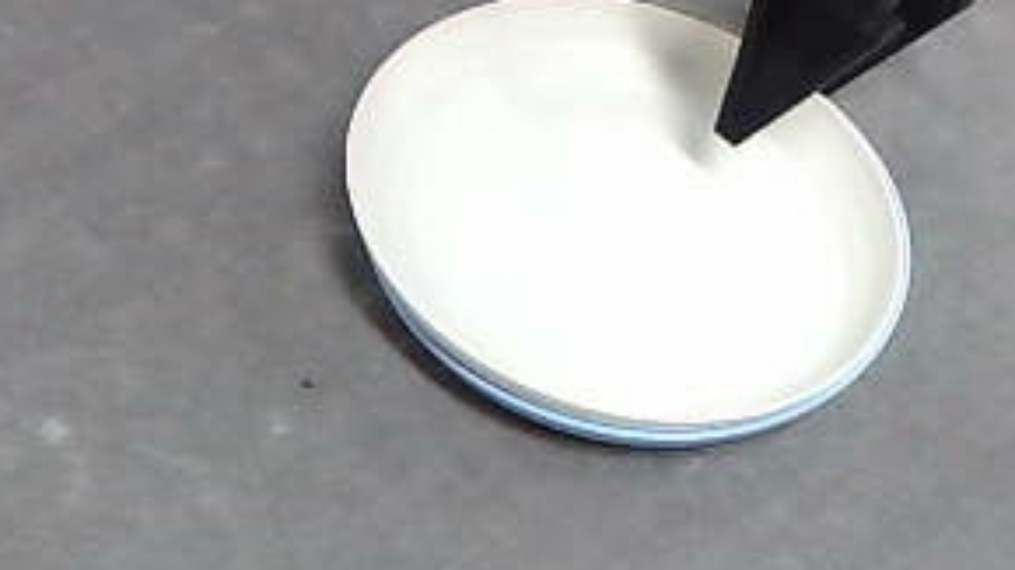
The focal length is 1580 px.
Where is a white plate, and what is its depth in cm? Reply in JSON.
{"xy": [635, 278], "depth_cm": 57.0}
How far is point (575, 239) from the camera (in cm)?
57.4
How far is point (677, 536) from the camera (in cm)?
52.9
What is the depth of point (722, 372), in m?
0.554
